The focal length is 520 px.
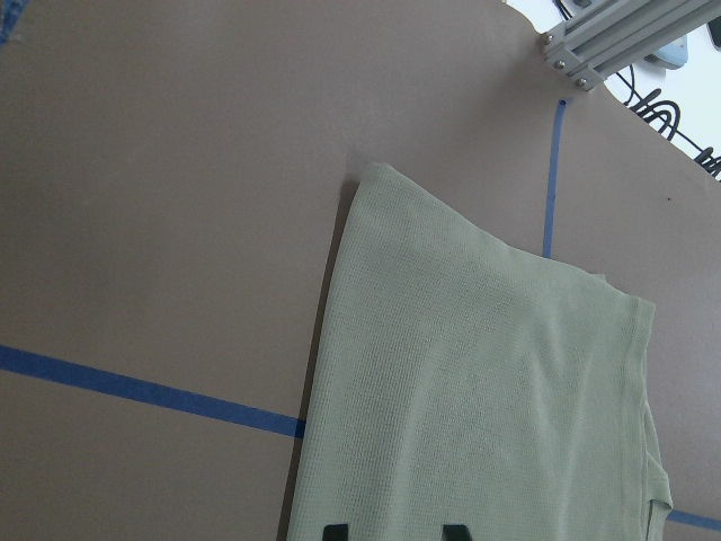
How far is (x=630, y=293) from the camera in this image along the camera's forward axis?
0.495m

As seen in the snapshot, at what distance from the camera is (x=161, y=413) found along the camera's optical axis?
259 millimetres

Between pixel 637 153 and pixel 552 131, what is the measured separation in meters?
0.137

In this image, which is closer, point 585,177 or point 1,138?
point 1,138

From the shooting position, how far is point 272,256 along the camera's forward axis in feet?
1.011

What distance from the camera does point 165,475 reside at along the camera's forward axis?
0.254 metres

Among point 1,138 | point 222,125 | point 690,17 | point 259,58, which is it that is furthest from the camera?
point 690,17

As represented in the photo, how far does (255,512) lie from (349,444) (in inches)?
2.49

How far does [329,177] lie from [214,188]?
0.078m

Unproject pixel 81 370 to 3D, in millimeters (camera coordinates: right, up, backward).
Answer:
(-131, -45, -245)

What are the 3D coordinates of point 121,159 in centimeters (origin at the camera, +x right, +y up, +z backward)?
(-12.6, 6.0, -27.4)

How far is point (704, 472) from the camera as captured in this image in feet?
1.641

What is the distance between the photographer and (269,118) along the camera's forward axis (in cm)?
32.7

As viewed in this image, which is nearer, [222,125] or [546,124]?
[222,125]

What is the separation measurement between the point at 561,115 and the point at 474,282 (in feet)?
0.707

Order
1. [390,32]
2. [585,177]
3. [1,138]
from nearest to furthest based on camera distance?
[1,138], [390,32], [585,177]

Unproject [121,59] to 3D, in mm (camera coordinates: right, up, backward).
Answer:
(-131, 117, -285)

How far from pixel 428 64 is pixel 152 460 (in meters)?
0.338

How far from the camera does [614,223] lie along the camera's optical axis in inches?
19.91

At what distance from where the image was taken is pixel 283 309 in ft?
1.000

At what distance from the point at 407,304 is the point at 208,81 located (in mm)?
185

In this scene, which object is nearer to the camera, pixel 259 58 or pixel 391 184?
pixel 259 58

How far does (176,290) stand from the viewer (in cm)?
27.5
